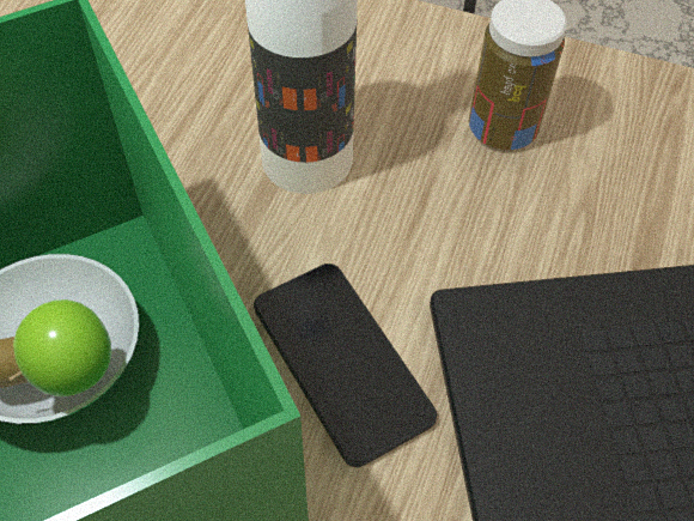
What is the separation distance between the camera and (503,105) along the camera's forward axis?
0.69m

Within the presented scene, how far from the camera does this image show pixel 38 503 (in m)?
0.57

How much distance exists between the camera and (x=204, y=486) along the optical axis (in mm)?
383

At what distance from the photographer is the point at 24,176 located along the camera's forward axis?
1.974 feet

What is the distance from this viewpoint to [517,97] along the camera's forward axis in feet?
2.23

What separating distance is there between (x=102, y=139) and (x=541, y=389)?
1.147 feet

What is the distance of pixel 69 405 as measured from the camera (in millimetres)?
587

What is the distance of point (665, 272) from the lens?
66.1 centimetres

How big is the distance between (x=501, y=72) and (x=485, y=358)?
0.22 m

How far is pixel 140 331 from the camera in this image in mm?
638

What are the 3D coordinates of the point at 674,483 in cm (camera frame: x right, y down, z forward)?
(21.0, 14.3, 57.2)

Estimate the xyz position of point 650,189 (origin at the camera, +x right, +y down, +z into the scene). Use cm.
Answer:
(24.6, -5.7, 71.8)

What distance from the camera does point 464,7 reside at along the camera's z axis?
206.7cm

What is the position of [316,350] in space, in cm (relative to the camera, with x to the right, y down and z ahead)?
(-2.2, 6.4, 62.6)

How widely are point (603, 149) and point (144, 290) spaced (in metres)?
0.40
